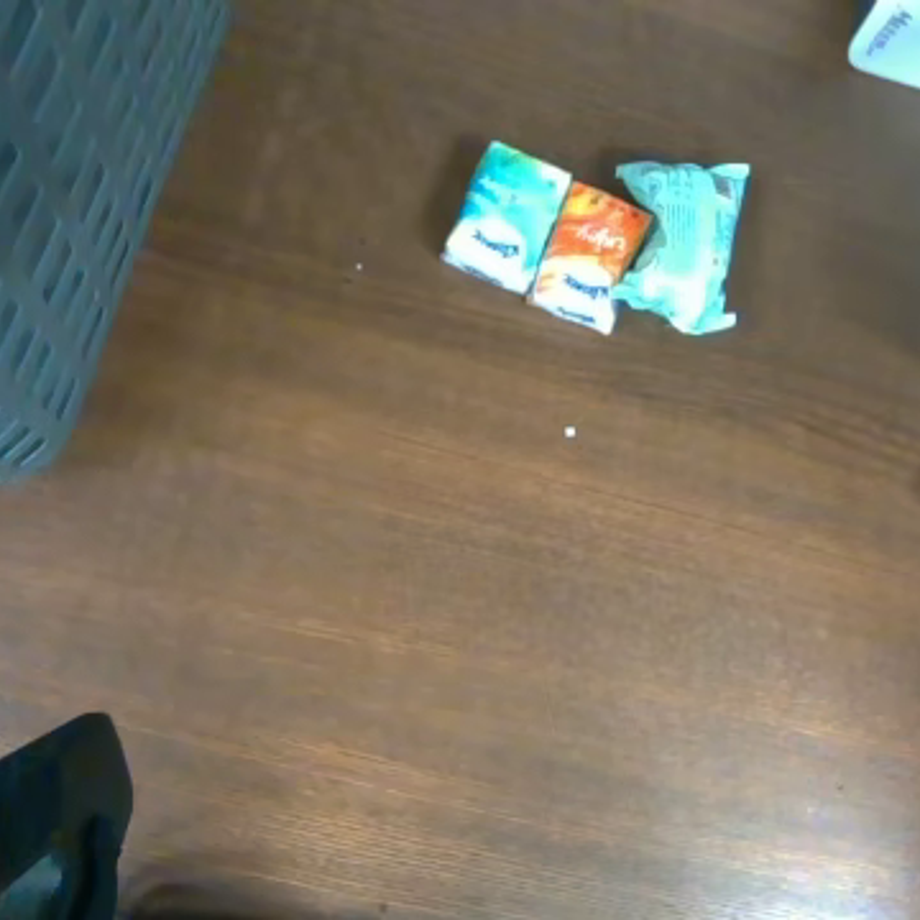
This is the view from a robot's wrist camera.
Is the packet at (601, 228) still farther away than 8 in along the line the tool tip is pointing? yes
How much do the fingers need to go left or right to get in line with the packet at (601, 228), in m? 0.032 to the right
